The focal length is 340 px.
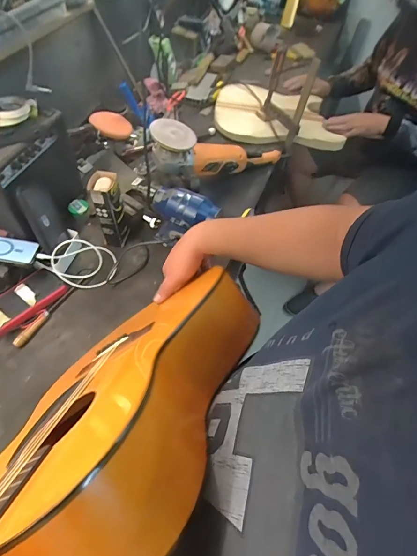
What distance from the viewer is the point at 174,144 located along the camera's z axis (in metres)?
0.857

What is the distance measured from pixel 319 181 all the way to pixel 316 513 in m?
1.794

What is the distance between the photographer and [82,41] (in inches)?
36.89

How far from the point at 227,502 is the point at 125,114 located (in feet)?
3.753

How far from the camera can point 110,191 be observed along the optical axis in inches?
29.30

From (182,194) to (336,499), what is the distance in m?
0.718

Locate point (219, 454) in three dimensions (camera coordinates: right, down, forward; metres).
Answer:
(0.010, 0.159, 0.305)

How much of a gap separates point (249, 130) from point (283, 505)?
1.303 meters

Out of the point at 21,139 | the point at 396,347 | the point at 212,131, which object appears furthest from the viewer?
the point at 212,131

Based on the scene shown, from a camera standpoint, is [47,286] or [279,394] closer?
[279,394]

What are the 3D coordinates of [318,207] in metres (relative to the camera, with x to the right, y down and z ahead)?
(0.156, -0.099, 0.482)

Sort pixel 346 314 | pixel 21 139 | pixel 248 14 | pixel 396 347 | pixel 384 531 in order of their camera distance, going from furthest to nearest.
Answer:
pixel 248 14 → pixel 21 139 → pixel 346 314 → pixel 396 347 → pixel 384 531

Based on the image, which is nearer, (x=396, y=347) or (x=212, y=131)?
(x=396, y=347)

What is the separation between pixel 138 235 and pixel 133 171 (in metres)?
0.207

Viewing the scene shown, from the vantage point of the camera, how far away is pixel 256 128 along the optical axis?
1.280 metres

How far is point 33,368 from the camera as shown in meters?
0.699

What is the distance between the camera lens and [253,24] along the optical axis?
182.0 cm

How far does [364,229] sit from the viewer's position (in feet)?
1.202

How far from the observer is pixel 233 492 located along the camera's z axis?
276mm

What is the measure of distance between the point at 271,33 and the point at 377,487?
7.201ft

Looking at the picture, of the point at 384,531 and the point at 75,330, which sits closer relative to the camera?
the point at 384,531

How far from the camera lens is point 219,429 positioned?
32.6cm

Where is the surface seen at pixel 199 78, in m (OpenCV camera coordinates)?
(-0.033, -0.758, 1.292)
